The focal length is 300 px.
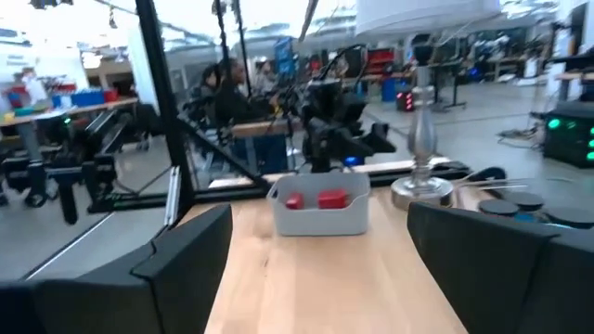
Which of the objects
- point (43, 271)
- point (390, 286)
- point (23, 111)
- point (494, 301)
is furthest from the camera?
point (23, 111)

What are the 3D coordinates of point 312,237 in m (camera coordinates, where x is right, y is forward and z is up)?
(0.032, 0.578, -0.135)

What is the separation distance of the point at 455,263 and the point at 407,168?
2.574ft

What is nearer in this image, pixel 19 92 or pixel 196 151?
pixel 196 151

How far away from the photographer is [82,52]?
4.313 metres

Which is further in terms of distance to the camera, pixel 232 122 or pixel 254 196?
pixel 232 122

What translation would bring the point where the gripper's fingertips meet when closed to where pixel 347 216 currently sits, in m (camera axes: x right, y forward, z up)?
(0.083, 0.437, -0.072)

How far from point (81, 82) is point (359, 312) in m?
5.293

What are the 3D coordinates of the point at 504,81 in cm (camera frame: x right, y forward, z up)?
(349.1, 499.9, 142.6)

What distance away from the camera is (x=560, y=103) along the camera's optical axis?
3088mm

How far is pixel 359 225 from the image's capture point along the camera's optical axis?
0.556 meters

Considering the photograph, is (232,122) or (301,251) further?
(232,122)

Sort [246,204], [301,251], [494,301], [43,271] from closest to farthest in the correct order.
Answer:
[494,301] < [301,251] < [246,204] < [43,271]

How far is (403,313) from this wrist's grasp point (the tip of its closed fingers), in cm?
33.8

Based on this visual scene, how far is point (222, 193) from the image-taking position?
810 millimetres

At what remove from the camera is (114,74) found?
4.544 metres

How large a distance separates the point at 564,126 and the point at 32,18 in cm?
623.4

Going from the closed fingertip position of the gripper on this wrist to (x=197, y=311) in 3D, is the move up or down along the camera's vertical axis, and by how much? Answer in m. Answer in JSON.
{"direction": "down", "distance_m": 0.019}

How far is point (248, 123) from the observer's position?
2113 mm

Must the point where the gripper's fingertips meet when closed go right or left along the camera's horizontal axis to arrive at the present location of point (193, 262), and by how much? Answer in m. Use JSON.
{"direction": "left", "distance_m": 0.036}

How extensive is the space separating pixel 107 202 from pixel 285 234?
0.543m

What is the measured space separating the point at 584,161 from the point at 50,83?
6072 millimetres

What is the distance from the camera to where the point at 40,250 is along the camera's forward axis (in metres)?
2.430

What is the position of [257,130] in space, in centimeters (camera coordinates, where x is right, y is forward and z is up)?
(-25.3, 201.6, 24.1)

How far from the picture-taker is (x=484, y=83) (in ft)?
17.366

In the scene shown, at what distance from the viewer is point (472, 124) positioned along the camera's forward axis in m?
4.885

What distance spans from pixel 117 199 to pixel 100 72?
4.615 metres
